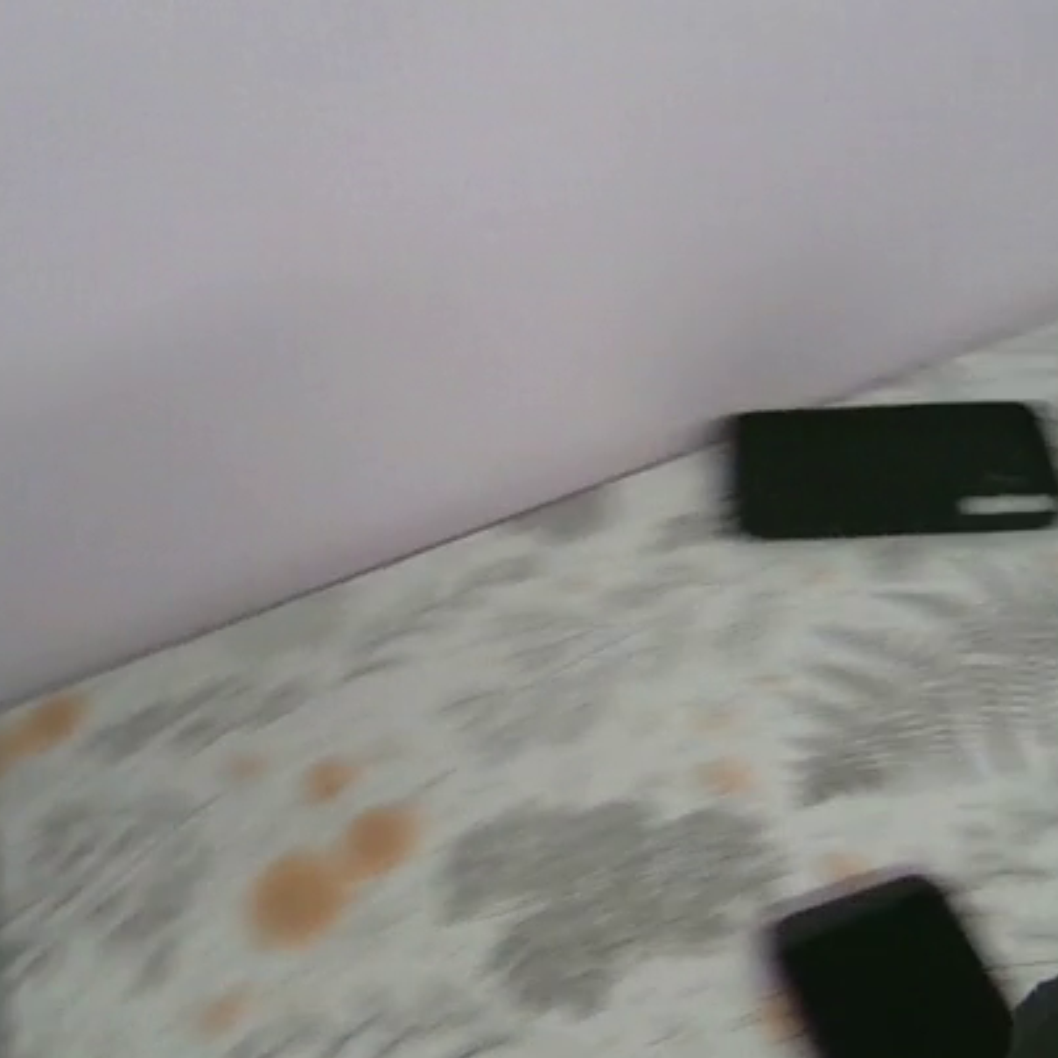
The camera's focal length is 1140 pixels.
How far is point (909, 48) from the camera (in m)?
0.446
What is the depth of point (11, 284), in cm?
40.1
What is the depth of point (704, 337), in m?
0.526
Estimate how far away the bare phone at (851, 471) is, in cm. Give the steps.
Physical size ~ 14.5 cm
Edges: (732, 476), (1057, 463)
Apparent size = sqrt((1057 - 732)**2 + (476 - 463)**2) = 325 px
Depth = focal length * physical size / apparent size = 1140 * 14.5 / 325 = 50.9 cm
